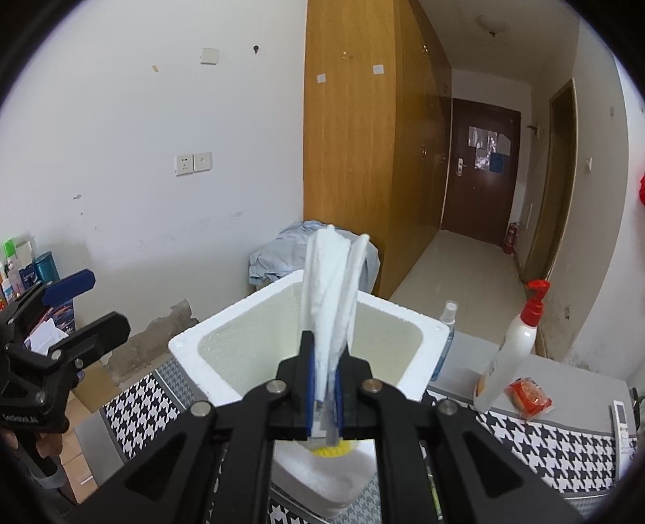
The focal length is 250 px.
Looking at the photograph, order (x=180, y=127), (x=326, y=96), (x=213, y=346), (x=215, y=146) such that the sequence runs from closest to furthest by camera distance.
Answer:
(x=213, y=346) < (x=180, y=127) < (x=215, y=146) < (x=326, y=96)

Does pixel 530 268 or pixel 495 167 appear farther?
pixel 495 167

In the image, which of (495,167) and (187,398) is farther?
(495,167)

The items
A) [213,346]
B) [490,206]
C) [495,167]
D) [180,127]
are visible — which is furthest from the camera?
[490,206]

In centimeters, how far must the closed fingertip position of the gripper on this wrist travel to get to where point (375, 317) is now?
11.3

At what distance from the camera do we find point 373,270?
1379 mm

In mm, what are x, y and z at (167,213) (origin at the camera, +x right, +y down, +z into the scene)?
(-652, -255, 867)

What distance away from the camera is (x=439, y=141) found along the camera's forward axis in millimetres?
2189

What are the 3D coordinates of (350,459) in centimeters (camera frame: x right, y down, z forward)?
(1.5, 9.8, 10.4)

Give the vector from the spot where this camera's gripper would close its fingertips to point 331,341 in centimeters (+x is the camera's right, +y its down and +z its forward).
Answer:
(0.3, -0.7, -2.4)

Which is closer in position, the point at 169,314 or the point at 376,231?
the point at 169,314

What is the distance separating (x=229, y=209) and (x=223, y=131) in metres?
0.395

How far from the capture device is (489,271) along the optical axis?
89.54 inches

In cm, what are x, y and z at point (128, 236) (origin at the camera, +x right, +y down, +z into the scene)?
(-76.4, -15.2, 74.3)

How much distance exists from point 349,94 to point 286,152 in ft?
1.669

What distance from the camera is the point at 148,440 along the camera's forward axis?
209mm

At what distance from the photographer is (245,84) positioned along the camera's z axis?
91.2 cm

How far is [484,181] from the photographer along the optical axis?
2772 millimetres

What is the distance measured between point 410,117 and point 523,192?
8.451ft

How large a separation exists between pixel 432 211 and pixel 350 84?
185.7 cm

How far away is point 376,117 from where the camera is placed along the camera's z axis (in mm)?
1093

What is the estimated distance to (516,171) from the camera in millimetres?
2415

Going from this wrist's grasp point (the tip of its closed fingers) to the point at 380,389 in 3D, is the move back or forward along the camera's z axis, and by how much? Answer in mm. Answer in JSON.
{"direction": "back", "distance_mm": 52}

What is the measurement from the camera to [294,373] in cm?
9.0

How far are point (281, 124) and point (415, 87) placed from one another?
2.967ft

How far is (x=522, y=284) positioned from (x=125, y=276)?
10.537 ft

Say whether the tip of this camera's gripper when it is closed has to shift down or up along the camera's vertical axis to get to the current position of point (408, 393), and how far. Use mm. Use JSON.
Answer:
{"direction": "down", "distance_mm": 41}
